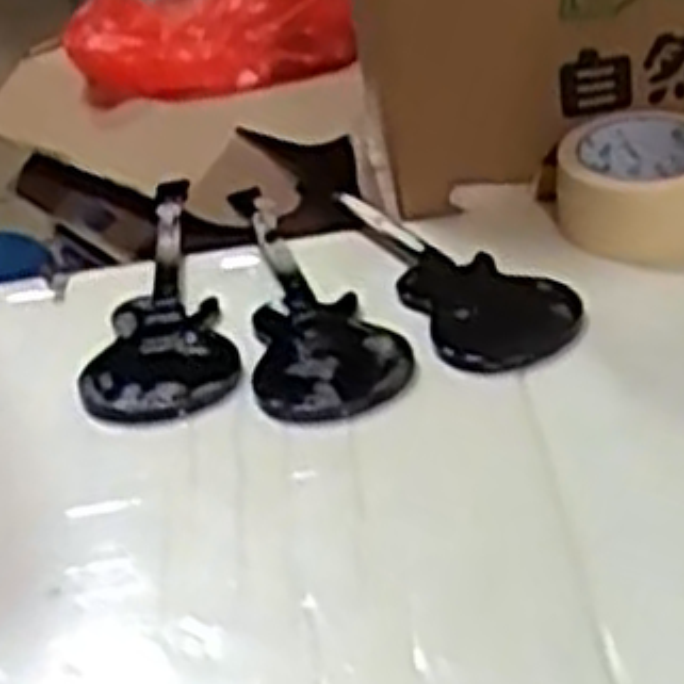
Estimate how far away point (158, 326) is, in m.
0.83
